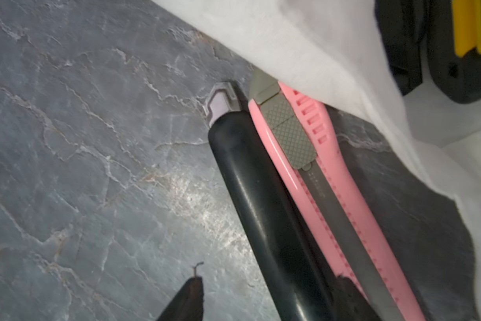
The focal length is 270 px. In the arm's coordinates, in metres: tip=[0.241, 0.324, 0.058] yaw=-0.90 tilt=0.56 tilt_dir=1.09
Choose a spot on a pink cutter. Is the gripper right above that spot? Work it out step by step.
Pink cutter: pixel (310, 110)
Spot straight below the gripper: (280, 268)
Offset right in the picture ≈ 0.012 m
Offset up in the picture ≈ 0.067 m
Picture right, in the arm's axes = (cos(yaw), sin(yaw)) = (cos(-0.90), sin(-0.90)) = (0.622, -0.783)
Picture up, in the arm's axes = (-sin(yaw), cos(yaw)) = (0.783, 0.622)
Move = offset right × picture right + offset up × picture up = 0.012 × (0.622, -0.783) + 0.067 × (0.783, 0.622) = (0.060, 0.032) m
Goal = tip + move = (0.241, 0.324) + (0.060, 0.032) = (0.301, 0.356) m
Distance to move = √(0.060² + 0.032²) = 0.068 m
Lined up (within 0.02 m)? 0.068 ≥ 0.02, so no
